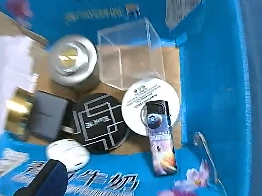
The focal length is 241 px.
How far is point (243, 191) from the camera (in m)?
0.182
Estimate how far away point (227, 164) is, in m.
0.210
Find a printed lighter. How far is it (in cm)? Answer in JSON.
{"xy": [162, 140], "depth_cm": 25.2}
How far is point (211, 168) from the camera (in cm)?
23.4
